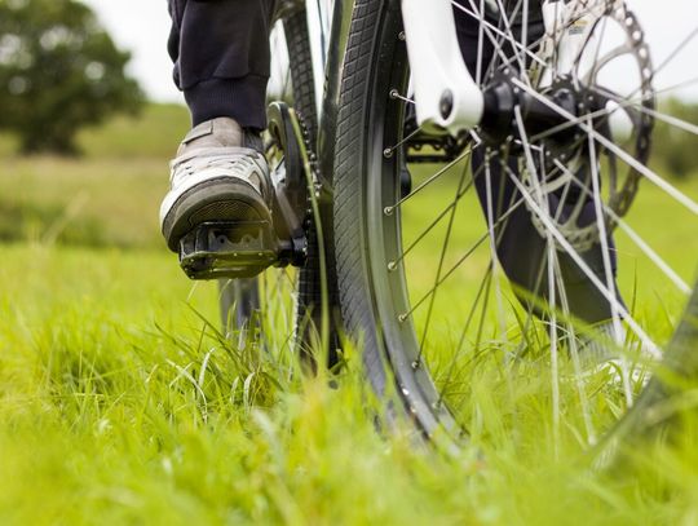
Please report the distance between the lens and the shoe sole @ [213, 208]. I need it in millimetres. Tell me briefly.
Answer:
In camera coordinates, the shoe sole @ [213, 208] has a depth of 1451 mm.
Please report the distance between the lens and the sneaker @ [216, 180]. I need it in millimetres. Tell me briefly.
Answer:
In camera coordinates, the sneaker @ [216, 180] has a depth of 1448 mm.
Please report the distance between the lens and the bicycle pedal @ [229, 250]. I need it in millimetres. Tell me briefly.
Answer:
In camera coordinates, the bicycle pedal @ [229, 250] has a depth of 1461 mm.
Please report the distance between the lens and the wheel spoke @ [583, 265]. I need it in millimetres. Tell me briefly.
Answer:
In camera coordinates, the wheel spoke @ [583, 265] has a depth of 1176 mm.
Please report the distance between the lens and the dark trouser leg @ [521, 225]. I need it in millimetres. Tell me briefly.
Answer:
In camera coordinates, the dark trouser leg @ [521, 225] has a depth of 1590 mm.
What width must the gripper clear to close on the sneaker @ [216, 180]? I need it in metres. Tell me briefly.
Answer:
The breadth of the sneaker @ [216, 180] is about 0.116 m.
